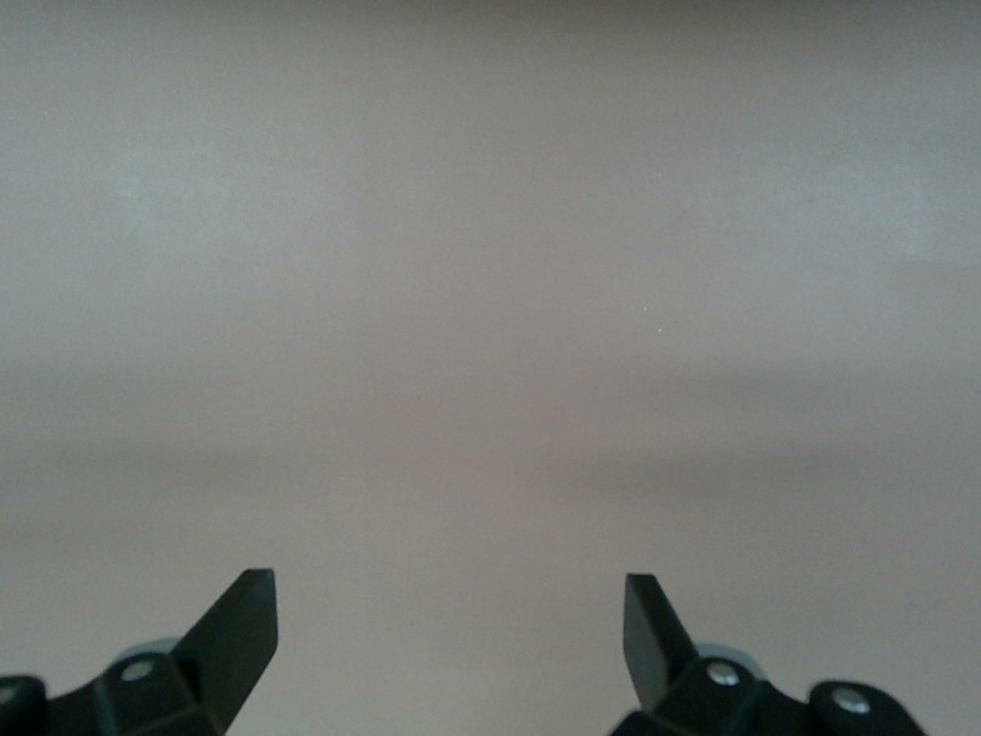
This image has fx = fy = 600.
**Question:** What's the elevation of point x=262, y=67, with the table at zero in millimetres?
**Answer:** 0 mm.

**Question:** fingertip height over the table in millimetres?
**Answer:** 361 mm.

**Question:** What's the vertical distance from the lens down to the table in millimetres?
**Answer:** 512 mm.

